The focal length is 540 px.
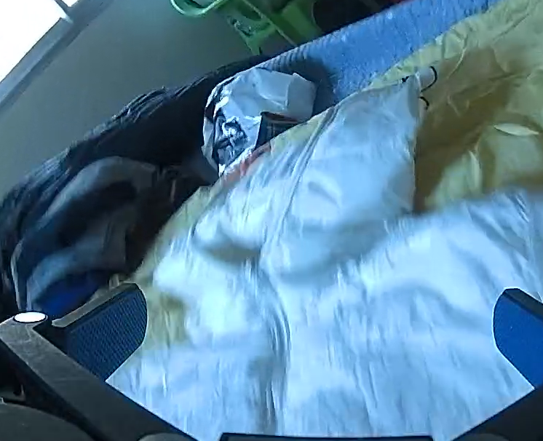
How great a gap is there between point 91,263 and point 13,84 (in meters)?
1.60

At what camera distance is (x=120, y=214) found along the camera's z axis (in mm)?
719

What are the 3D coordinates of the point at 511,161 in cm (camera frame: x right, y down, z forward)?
(14.9, -3.5, 31.5)

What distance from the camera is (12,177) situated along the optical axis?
1951mm

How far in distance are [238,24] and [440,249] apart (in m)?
1.84

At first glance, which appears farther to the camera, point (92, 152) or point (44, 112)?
point (44, 112)

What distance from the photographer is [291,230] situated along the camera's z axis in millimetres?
360

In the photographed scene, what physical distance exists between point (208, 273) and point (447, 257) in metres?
0.20

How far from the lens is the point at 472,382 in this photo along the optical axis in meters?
0.23

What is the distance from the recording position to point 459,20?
1.565ft

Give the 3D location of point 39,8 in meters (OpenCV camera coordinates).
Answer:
(-0.979, -0.842, 1.978)

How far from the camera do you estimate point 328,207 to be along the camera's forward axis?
346 millimetres

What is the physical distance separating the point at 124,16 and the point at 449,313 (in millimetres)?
2192

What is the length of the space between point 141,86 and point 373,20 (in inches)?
68.26

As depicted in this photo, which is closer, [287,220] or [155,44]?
[287,220]

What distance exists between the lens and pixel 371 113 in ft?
1.13

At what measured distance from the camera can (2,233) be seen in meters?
0.95

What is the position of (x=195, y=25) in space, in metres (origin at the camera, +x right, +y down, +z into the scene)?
(-0.348, -0.848, 2.276)

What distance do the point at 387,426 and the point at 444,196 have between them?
0.523 ft

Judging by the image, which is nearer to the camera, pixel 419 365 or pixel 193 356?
pixel 419 365

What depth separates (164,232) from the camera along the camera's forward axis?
27.53 inches

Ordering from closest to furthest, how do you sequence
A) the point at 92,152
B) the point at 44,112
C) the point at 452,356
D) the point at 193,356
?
1. the point at 452,356
2. the point at 193,356
3. the point at 92,152
4. the point at 44,112

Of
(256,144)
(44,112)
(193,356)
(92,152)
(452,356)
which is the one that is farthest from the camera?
(44,112)
